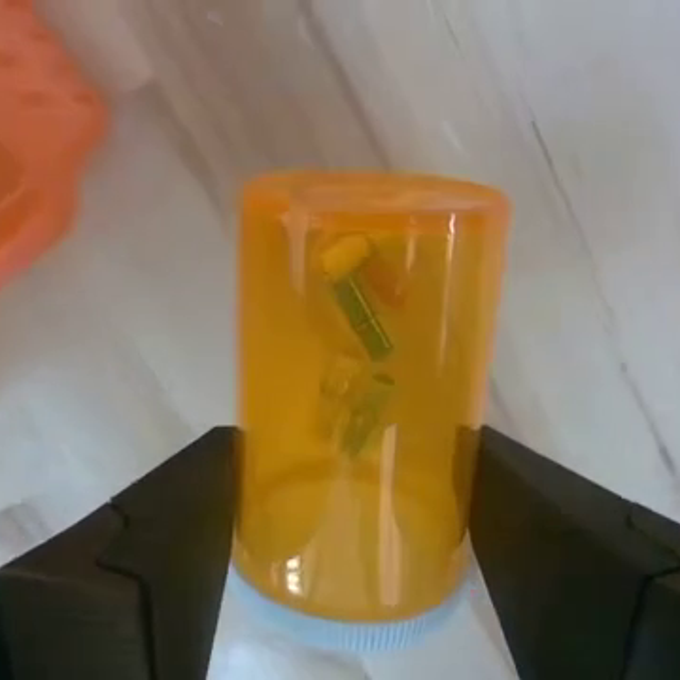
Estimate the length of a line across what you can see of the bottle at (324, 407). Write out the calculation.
Physical size ≈ 3.7 cm
Opposite edges: (240, 402), (480, 418)
Size in the image = √((480 - 240)² + (418 - 402)²) = 241 px
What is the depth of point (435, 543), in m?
0.09
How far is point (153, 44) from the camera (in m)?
0.13
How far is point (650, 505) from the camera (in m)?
0.16
